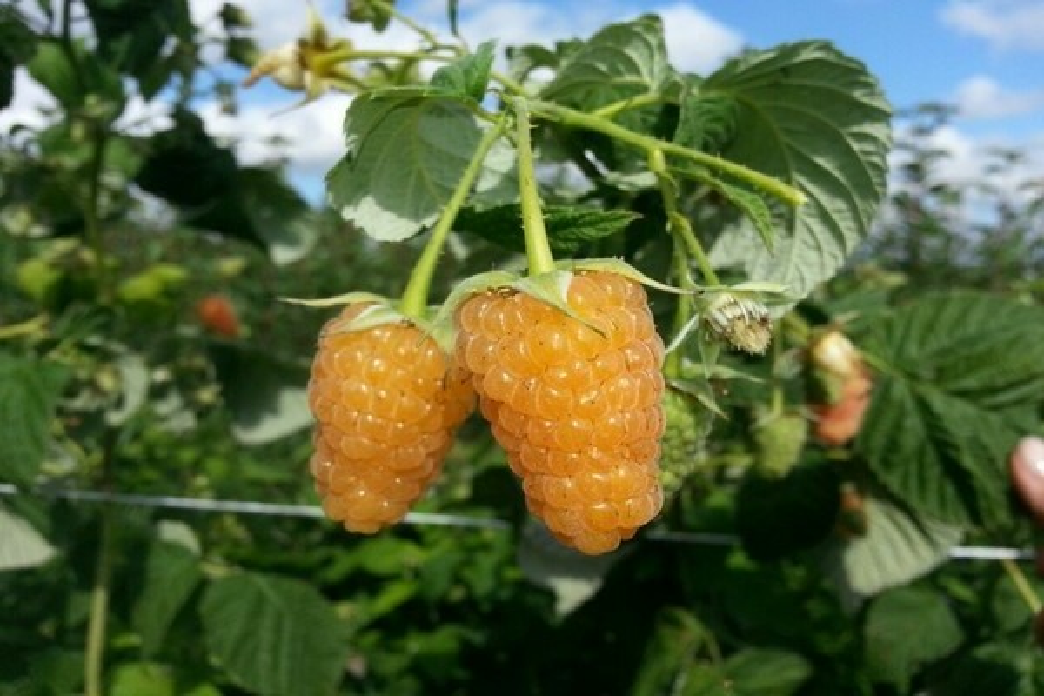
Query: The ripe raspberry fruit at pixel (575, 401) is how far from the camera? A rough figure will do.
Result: 19 centimeters
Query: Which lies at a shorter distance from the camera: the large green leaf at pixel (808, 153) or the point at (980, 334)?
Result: the large green leaf at pixel (808, 153)
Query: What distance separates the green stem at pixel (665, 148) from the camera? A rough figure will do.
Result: 21 centimeters
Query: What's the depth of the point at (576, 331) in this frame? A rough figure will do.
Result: 19 centimeters
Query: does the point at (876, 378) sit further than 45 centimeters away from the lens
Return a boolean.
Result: false
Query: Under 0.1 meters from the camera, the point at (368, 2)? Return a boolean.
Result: false
